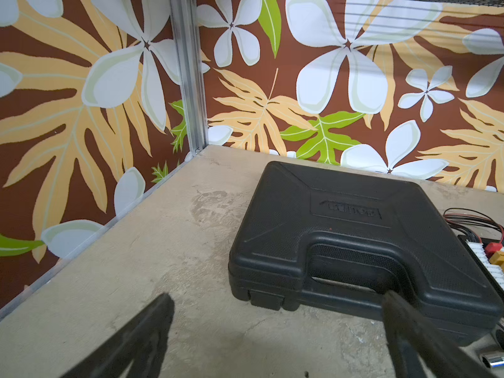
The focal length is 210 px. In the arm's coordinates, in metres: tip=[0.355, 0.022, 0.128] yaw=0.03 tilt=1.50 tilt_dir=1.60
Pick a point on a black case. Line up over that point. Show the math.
Black case: pixel (357, 231)
Where the gripper would land: below the picture
Offset right in the picture: about 0.083 m
Offset up in the picture: about 0.104 m
Picture right, in the arm's axes = (cos(yaw), sin(yaw)) = (cos(0.03), sin(0.03)) = (1.000, 0.030)
Picture up, in the arm's axes = (-sin(yaw), cos(yaw)) = (-0.030, 1.000)
Move = offset right * picture right + offset up * picture up = 0.083 * (1.000, 0.030) + 0.104 * (-0.030, 1.000) = (0.080, 0.106) m
New position = tip + move = (0.355, 0.022) + (0.080, 0.106) = (0.435, 0.128) m
Length of the move = sqrt(0.080^2 + 0.106^2) = 0.133 m
Already lined up (within 0.02 m)? 0.133 >= 0.02, so no
